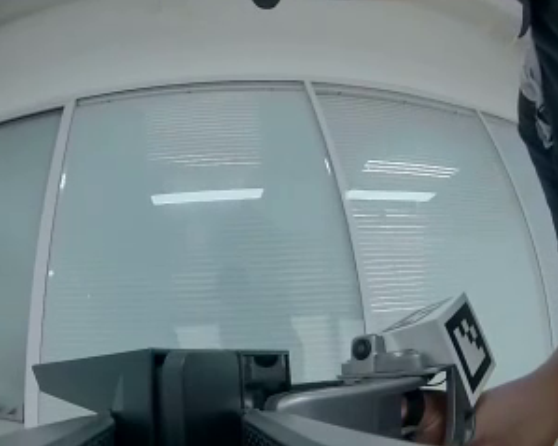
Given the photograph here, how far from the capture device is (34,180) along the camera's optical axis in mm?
869

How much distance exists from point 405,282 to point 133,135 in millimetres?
1151

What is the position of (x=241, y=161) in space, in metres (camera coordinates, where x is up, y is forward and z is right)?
(0.231, 1.063, -0.131)

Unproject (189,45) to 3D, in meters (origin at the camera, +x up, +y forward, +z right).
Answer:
(0.916, 1.310, -0.385)

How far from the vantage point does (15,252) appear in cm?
73.0

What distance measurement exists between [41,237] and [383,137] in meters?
1.41

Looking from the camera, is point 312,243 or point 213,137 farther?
point 213,137

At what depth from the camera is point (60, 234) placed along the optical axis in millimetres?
795

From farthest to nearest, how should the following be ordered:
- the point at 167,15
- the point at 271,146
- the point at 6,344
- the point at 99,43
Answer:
the point at 167,15 > the point at 99,43 > the point at 271,146 > the point at 6,344

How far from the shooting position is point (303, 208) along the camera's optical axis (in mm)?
1026

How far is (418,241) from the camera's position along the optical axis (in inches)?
41.99

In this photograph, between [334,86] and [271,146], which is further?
[334,86]

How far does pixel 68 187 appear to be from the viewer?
87.7 cm

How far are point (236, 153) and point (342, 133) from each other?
1.479 ft

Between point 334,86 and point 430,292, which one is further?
point 334,86

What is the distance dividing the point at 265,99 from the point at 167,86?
0.43m

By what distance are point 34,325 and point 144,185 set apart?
63.5cm

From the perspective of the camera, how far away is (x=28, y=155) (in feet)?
2.99

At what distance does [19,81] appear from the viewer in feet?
3.49

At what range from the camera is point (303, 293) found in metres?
0.90

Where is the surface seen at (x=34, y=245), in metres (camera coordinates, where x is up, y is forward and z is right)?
(-0.048, 0.759, -0.865)

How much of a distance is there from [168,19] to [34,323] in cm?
171.7

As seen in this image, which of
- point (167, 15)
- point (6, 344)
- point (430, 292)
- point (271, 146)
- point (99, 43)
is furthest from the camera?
point (167, 15)
